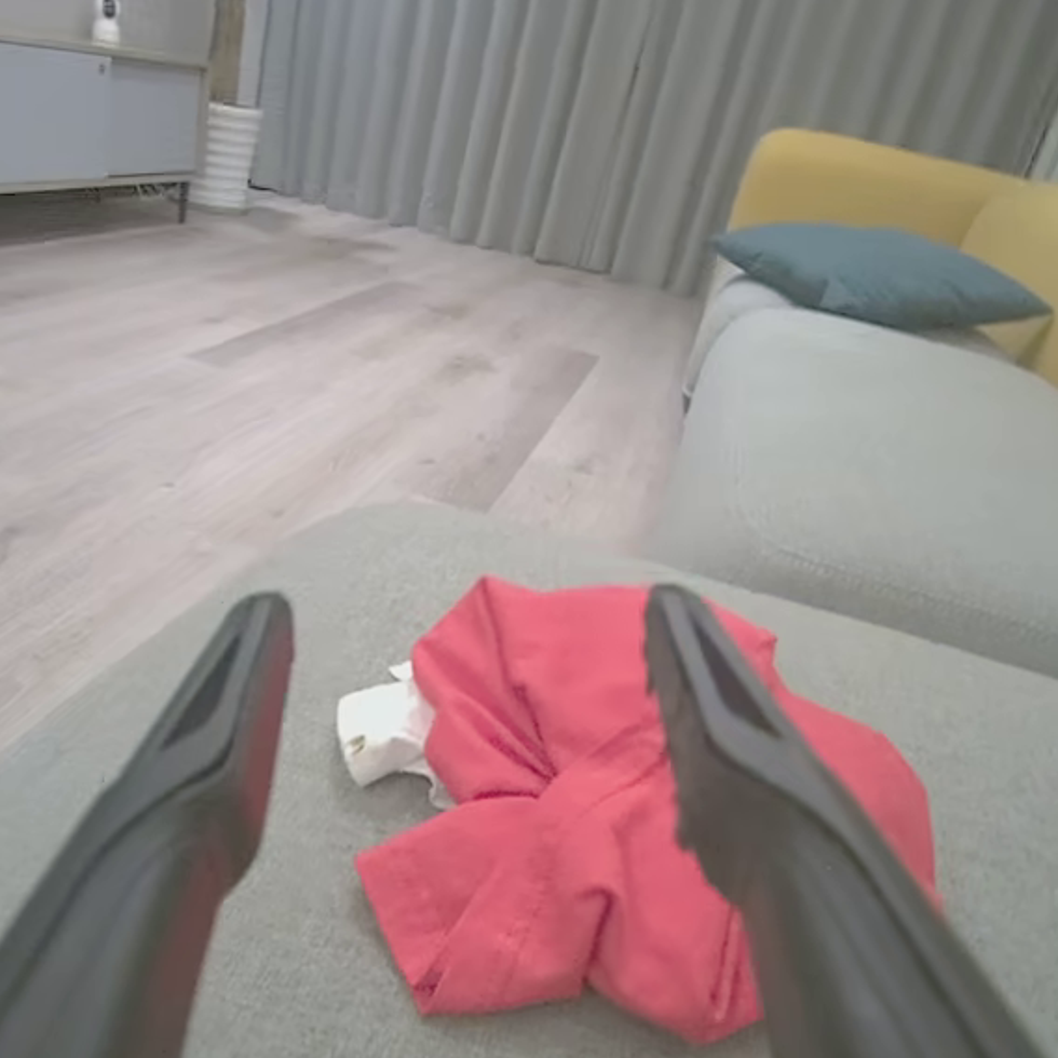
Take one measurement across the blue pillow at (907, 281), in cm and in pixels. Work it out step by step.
Actual size ≈ 62.2 cm
Opposite edges: (719, 236), (1041, 314)
Size in pixels = √((1041 − 719)² + (314 − 236)²) = 331 px
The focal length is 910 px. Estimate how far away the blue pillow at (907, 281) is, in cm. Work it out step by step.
Distance from the camera = focal length × actual size / size in pixels = 910 × 62.2 / 331 = 171.0 cm
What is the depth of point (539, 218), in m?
3.763
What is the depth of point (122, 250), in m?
2.504
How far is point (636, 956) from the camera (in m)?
0.237
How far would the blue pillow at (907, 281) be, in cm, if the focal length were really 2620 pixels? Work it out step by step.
Distance from the camera = focal length × actual size / size in pixels = 2620 × 62.2 / 331 = 492.3 cm
